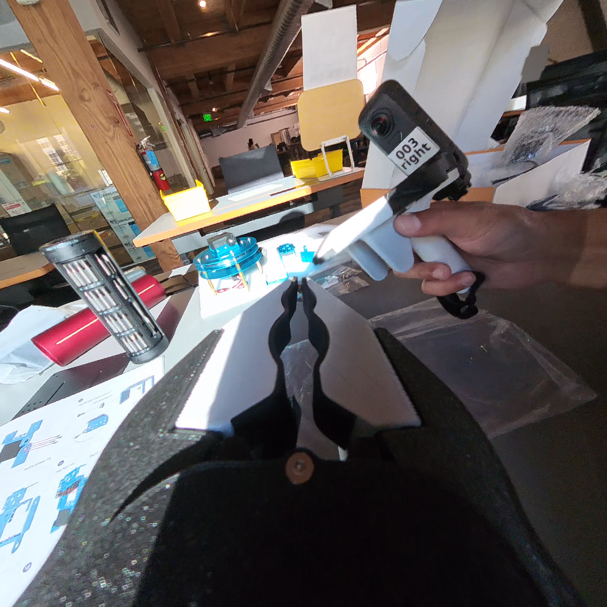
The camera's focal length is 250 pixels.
- How far does the camera sit from the surface at [61, 209]?
(A) 339.8 centimeters
(B) 633.3 centimeters
(C) 1180.2 centimeters
(D) 182.4 centimeters
- (A)
- So how far away from us is the surface at [591, 458] in this picture?
(A) 10.2 centimeters
(B) 42.3 centimeters
(C) 26.4 centimeters
(D) 16.4 centimeters
- (D)
- Estimate the real-world distance between the surface at [241, 385] and the surface at [97, 423].
(A) 32.4 centimeters
(B) 107.5 centimeters
(C) 17.8 centimeters
(D) 59.0 centimeters
- (A)
- Can you tell how far the surface at [241, 385] is from the camera?
(A) 15.3 centimeters
(B) 7.3 centimeters
(C) 3.5 centimeters
- (B)
- From the camera's viewpoint, is the surface at [129, 32] closer in than the surface at [205, 36]?
(A) No
(B) Yes
- (B)
- Check whether the distance from the camera to the surface at [499, 223] is below 12 centimeters.
(A) No
(B) Yes
- (A)
- Estimate the distance that separates the surface at [61, 209] and the surface at [129, 32].
(A) 213.2 centimeters
(B) 301.2 centimeters
- (B)
